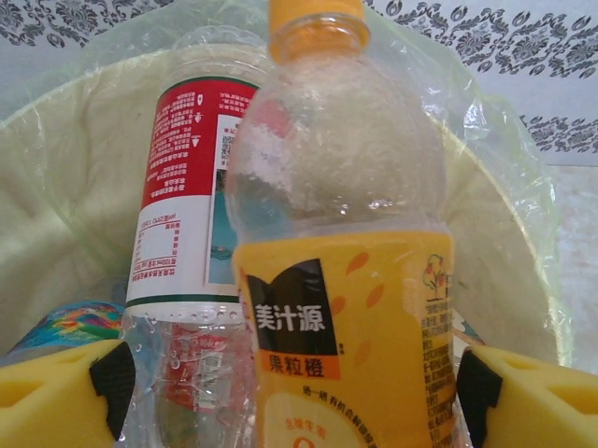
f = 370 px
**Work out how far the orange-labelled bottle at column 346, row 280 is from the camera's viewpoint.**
Roughly 74 mm.

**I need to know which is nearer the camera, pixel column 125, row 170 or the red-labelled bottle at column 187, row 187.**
The red-labelled bottle at column 187, row 187.

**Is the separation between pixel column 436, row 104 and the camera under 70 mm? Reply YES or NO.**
NO.

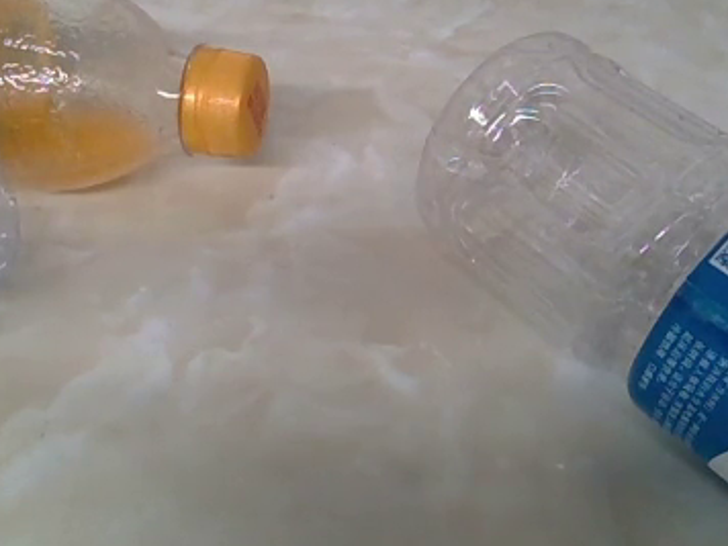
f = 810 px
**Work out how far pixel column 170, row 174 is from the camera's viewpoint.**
Roughly 254 mm.

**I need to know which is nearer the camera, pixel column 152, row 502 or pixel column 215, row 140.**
Pixel column 152, row 502.

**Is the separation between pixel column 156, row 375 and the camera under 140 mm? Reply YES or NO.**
NO.

